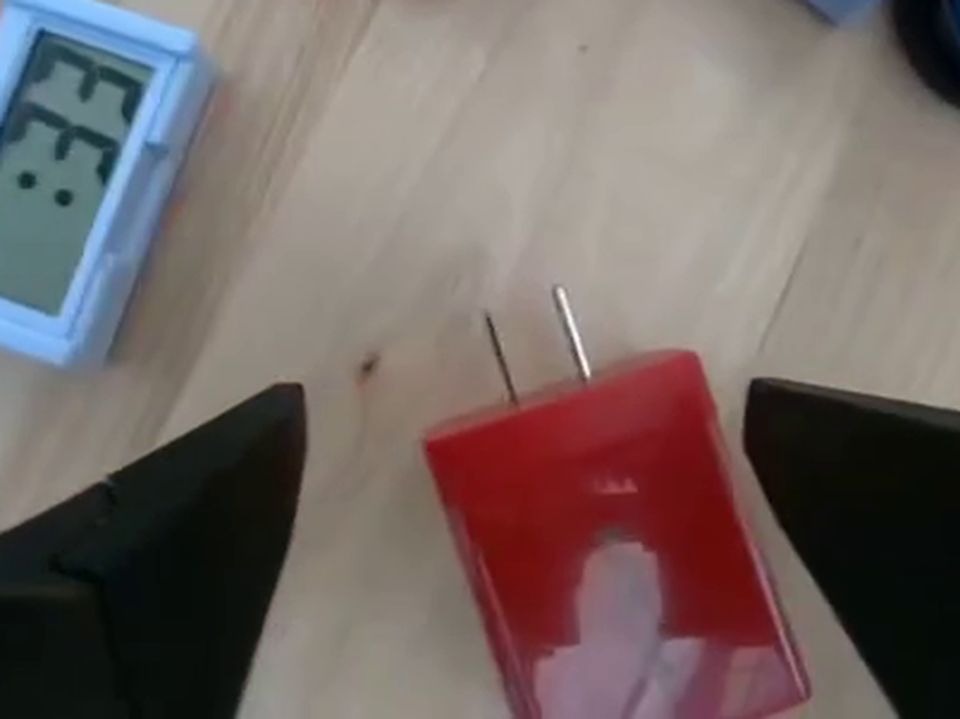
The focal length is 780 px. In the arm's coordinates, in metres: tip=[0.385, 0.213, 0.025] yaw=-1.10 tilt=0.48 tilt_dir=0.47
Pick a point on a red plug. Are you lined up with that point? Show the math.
Red plug: pixel (617, 533)
Spot straight below the gripper: (531, 413)
Error right in the image ≈ 0.013 m
Error up in the image ≈ -0.018 m
Image right, in the arm's axes = (cos(yaw), sin(yaw)) = (cos(-1.10), sin(-1.10)) = (0.454, -0.891)
Image up, in the arm's axes = (-sin(yaw), cos(yaw)) = (0.891, 0.454)
Move = error right × image right + error up × image up = 0.013 × (0.454, -0.891) + (-0.018) × (0.891, 0.454) = (-0.010, -0.020) m
Goal = tip + move = (0.385, 0.213) + (-0.010, -0.020) = (0.375, 0.193) m
Length of the move = √((-0.010)² + (-0.020)²) = 0.022 m
Lined up (within 0.02 m)? 0.022 ≥ 0.02, so no
